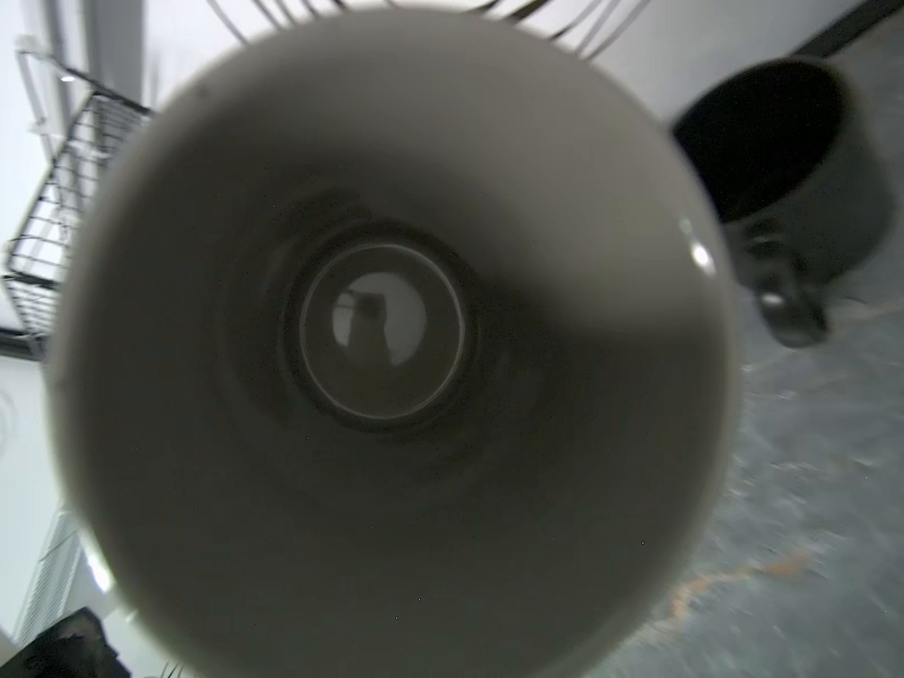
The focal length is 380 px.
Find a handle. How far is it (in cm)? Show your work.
Location: (789, 304)
Endpoints: (752, 231), (812, 344)
Size in the image = √((812 - 752)² + (344 - 231)²) = 128 px
Actual size ≈ 5.9 cm
Depth = focal length · actual size / size in the image = 380 · 5.9 / 128 = 17.5 cm
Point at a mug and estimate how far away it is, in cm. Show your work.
Location: (774, 139)
Endpoints: (744, 70), (836, 276)
Size in the image = √((836 - 744)² + (276 - 70)²) = 226 px
Actual size ≈ 11.7 cm
Depth = focal length · actual size / size in the image = 380 · 11.7 / 226 = 19.7 cm
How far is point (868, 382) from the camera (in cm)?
19.6
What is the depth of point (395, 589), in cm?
6.6
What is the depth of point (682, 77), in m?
0.29
